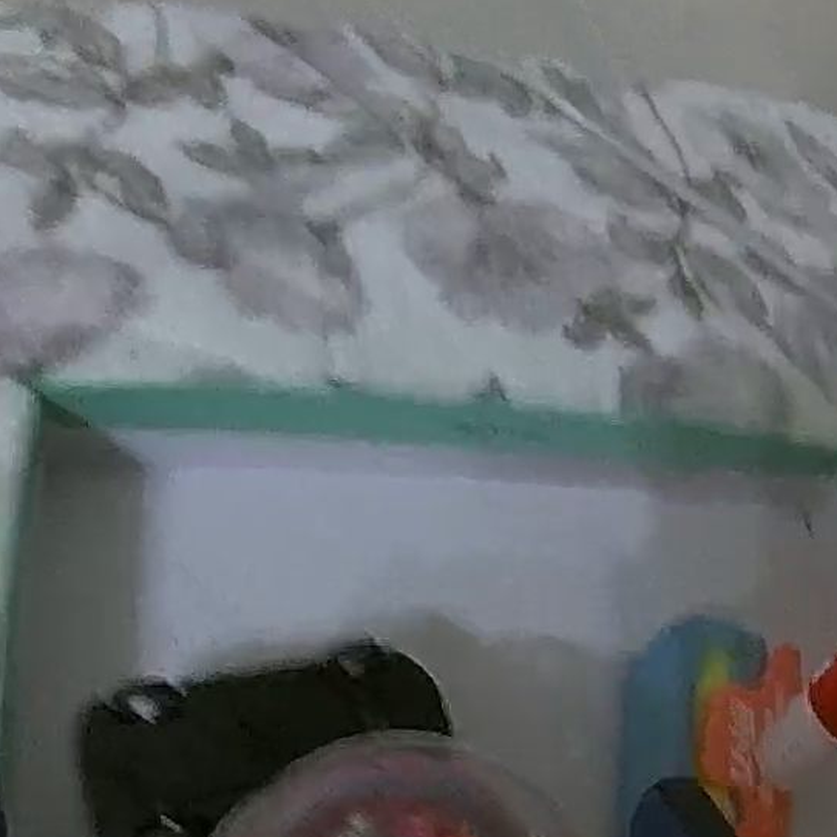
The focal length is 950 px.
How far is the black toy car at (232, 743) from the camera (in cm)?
19.2
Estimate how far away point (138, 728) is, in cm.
17.7
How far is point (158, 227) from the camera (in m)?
0.272
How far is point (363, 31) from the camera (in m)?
0.341
